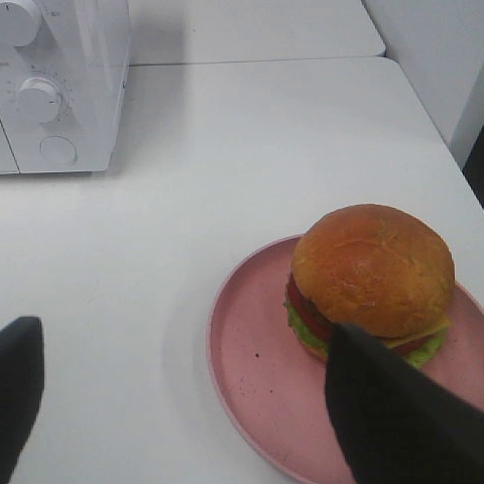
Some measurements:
Give the pixel coordinates of the burger. -> <373, 281>
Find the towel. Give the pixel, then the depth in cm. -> I can't see the towel here.
Find a pink round plate and give the pixel. -> <260, 374>
